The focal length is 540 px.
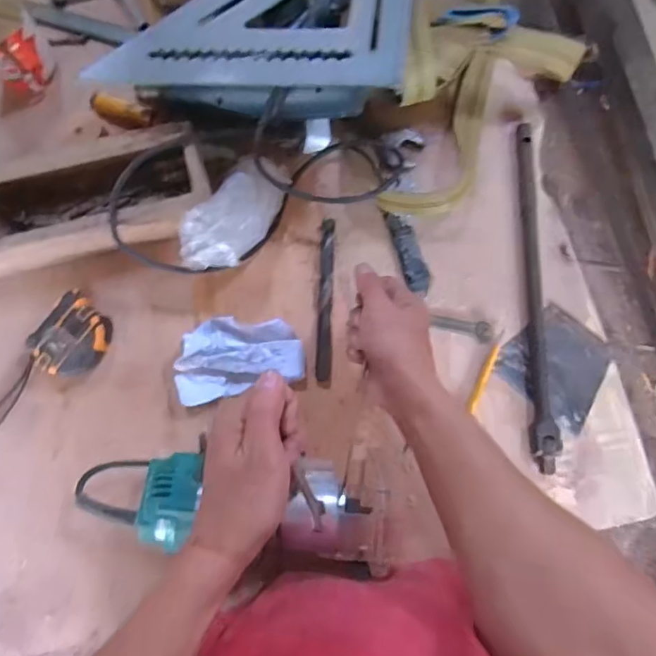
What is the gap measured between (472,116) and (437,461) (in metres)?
0.41

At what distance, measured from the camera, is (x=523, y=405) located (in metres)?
0.57

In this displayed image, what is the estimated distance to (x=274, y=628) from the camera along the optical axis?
0.38m

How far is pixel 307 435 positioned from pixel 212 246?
21.7cm

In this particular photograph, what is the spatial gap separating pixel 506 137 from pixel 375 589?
485 millimetres

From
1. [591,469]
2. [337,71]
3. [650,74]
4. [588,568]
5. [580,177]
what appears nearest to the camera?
[588,568]

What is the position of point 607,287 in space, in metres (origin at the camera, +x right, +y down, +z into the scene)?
(0.711, -0.107, 1.426)

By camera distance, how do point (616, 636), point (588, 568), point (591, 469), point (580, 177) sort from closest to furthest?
point (616, 636) < point (588, 568) < point (591, 469) < point (580, 177)

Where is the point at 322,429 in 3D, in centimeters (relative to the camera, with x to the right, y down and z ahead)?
(-0.7, 10.4, 56.8)

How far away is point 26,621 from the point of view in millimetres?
530

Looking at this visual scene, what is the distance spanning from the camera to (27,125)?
60.4cm

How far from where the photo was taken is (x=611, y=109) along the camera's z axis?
4.357ft

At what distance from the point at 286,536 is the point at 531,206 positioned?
417mm

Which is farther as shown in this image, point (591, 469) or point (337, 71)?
point (591, 469)

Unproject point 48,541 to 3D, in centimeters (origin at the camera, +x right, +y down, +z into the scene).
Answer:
(-27.9, 21.2, 54.0)

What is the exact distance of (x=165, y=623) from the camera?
12.89 inches

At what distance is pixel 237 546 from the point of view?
33.3 cm

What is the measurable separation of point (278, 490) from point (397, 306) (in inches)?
7.27

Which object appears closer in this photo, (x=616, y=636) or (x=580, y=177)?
(x=616, y=636)

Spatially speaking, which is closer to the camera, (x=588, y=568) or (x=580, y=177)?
(x=588, y=568)

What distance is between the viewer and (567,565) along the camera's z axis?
1.100 feet

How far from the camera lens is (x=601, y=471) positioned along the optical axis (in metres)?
0.57

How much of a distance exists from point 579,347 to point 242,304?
0.36m
